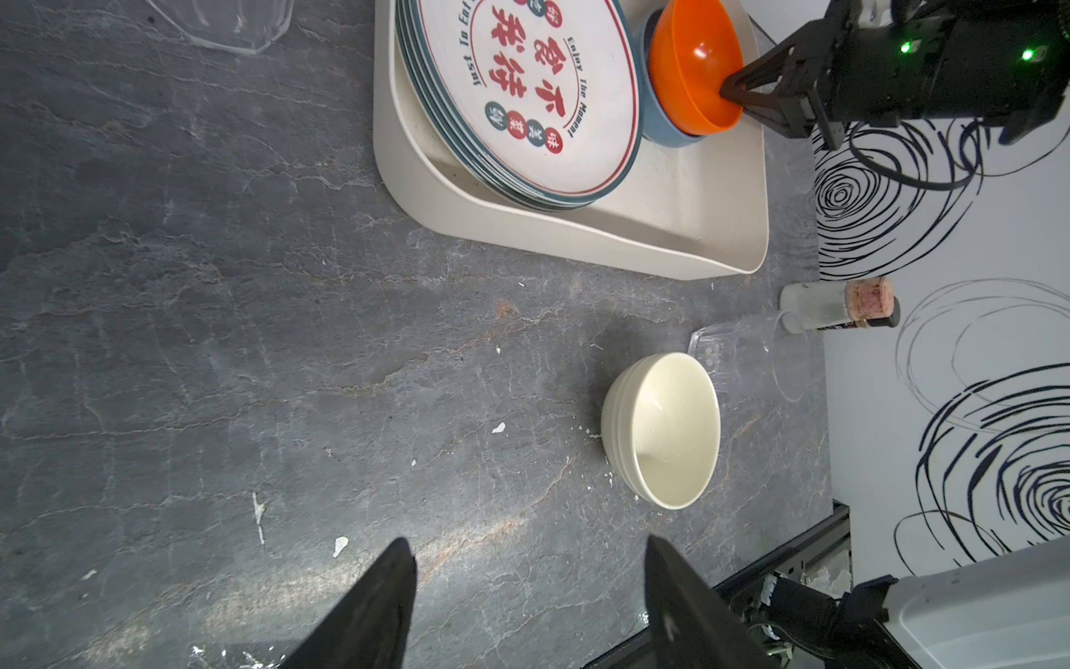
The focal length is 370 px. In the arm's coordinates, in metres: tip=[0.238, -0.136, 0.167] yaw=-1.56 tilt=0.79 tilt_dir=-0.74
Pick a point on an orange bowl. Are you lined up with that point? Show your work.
Orange bowl: pixel (696, 57)
Spot straight below the gripper: (374, 450)
Offset right in the picture ≈ 0.272 m
Offset up in the picture ≈ 0.328 m
Picture right, in the arm's axes = (cos(yaw), sin(yaw)) = (cos(-1.56), sin(-1.56)) = (0.011, -1.000)
Picture up, in the arm's axes = (-sin(yaw), cos(yaw)) = (1.000, 0.011)
Move = offset right × picture right + offset up × picture up = 0.272 × (0.011, -1.000) + 0.328 × (1.000, 0.011) = (0.331, -0.268) m
Target = tip + move = (0.238, -0.136) + (0.331, -0.268) = (0.569, -0.404) m
Length of the move = √(0.331² + (-0.268)²) = 0.426 m
Lined up (within 0.02 m)? 0.426 ≥ 0.02, so no
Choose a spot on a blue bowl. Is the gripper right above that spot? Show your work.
Blue bowl: pixel (663, 133)
Spot straight below the gripper: (374, 450)
Offset right in the picture ≈ 0.236 m
Offset up in the picture ≈ 0.250 m
Picture right, in the arm's axes = (cos(yaw), sin(yaw)) = (cos(-1.56), sin(-1.56)) = (0.011, -1.000)
Picture up, in the arm's axes = (-sin(yaw), cos(yaw)) = (1.000, 0.011)
Move = offset right × picture right + offset up × picture up = 0.236 × (0.011, -1.000) + 0.250 × (1.000, 0.011) = (0.253, -0.233) m
Target = tip + move = (0.238, -0.136) + (0.253, -0.233) = (0.491, -0.369) m
Length of the move = √(0.253² + (-0.233)²) = 0.344 m
Lined up (within 0.02 m)? 0.344 ≥ 0.02, so no
